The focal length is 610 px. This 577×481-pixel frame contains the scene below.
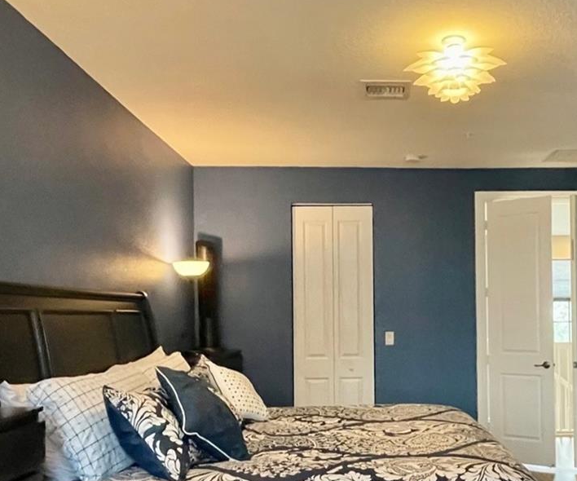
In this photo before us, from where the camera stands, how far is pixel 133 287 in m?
3.84

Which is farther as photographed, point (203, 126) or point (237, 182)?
point (237, 182)

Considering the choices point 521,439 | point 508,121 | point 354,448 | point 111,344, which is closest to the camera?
point 354,448

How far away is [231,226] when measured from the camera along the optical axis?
5.42 meters

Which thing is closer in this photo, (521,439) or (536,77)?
(536,77)

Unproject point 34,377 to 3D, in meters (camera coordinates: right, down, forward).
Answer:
(-1.02, 0.55, 2.41)

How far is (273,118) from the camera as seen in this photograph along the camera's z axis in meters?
4.11

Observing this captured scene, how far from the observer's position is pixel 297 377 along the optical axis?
5.25 meters

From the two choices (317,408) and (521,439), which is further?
(521,439)

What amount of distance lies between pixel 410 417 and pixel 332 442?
2.49 ft

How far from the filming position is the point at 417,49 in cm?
303

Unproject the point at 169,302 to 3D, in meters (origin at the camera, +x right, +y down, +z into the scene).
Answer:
(-0.89, 0.48, 4.52)

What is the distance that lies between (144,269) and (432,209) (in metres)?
2.66

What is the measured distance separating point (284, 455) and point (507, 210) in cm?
371

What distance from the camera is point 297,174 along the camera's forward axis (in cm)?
546

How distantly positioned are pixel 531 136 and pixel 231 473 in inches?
139

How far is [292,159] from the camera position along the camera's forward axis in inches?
205

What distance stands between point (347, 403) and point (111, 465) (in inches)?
134

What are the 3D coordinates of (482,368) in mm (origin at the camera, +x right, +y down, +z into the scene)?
(1703, 1135, 5229)

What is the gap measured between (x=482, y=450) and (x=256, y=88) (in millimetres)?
2275

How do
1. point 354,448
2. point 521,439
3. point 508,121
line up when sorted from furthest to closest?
point 521,439 > point 508,121 > point 354,448

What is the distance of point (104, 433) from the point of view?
2125 mm

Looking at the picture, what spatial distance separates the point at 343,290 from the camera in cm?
538
